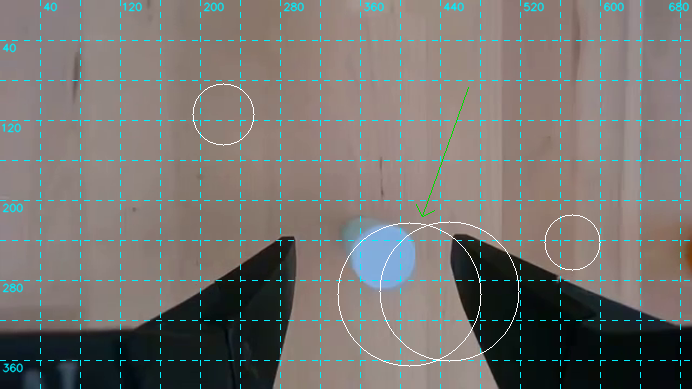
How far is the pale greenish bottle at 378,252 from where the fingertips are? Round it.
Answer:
Something like 4 centimetres.
